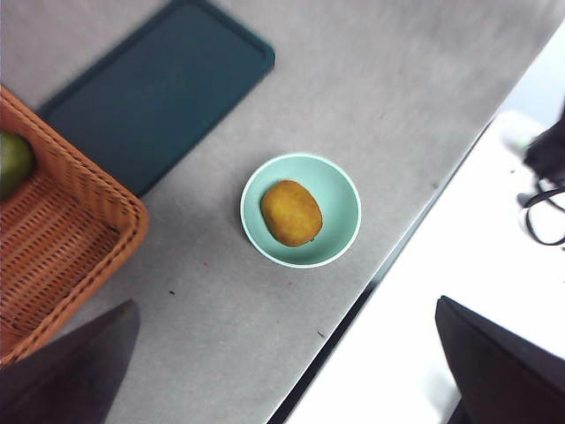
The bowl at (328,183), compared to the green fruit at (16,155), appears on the right side in the image.
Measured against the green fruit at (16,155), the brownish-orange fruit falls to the right in the image.
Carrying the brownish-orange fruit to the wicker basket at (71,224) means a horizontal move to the left in the frame.
